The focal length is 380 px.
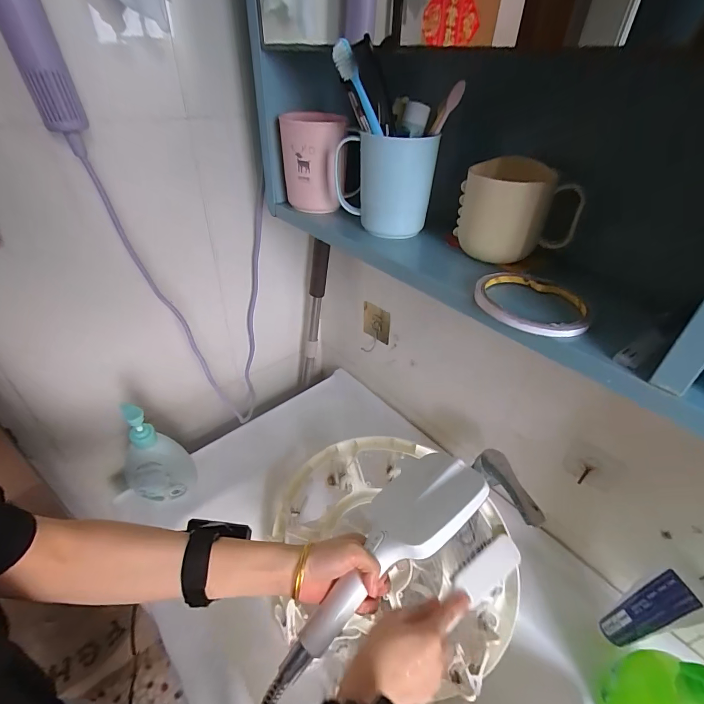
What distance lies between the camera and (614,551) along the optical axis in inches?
18.45

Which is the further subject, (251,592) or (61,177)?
(61,177)

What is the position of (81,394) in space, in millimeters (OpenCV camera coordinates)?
(-405, 64, 562)

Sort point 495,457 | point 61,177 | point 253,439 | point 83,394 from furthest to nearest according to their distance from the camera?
point 253,439, point 83,394, point 495,457, point 61,177

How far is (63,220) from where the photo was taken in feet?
1.465

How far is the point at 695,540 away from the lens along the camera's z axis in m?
0.400

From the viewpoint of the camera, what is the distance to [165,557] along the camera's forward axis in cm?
36.2

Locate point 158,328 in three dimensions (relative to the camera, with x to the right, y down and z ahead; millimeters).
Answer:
(-294, -36, 571)

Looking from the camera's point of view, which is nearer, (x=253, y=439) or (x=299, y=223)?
(x=299, y=223)

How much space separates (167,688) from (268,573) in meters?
1.034

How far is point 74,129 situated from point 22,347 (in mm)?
301

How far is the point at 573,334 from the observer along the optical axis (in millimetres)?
277

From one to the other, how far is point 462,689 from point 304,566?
0.276m

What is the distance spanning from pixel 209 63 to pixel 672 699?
0.851 meters

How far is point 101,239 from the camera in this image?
47.2cm

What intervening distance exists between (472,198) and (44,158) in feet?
1.477

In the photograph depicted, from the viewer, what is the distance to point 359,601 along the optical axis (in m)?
0.385

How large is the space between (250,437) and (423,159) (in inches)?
22.43

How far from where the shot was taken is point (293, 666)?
1.210 ft

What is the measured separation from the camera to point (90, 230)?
462 mm

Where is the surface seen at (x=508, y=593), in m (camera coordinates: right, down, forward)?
(0.206, 0.319, 0.496)

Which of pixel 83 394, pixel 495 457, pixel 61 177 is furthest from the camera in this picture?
pixel 83 394

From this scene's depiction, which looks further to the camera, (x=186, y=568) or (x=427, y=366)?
(x=427, y=366)
